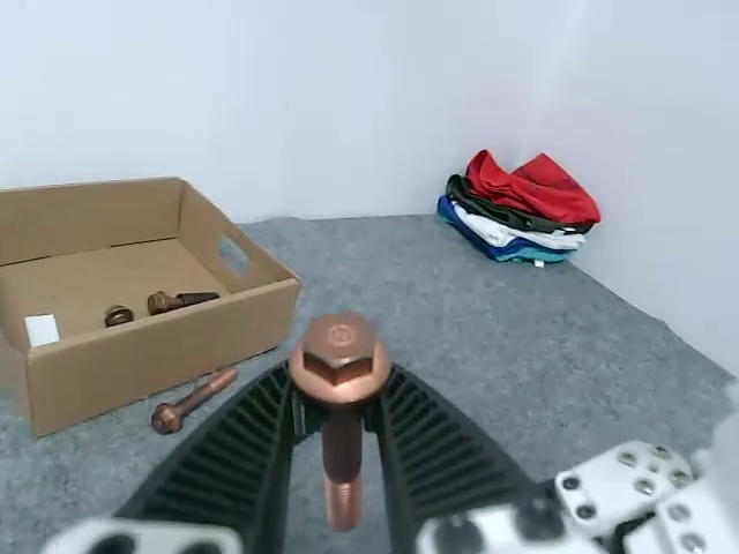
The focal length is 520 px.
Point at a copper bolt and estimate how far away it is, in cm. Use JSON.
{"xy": [168, 416], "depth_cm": 33.1}
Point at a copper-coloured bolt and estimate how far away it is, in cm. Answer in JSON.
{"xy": [340, 362], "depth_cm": 11.2}
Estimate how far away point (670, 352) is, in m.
0.628
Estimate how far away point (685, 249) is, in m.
0.648
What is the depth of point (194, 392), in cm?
35.9
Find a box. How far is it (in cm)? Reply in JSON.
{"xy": [90, 247], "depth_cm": 46.8}
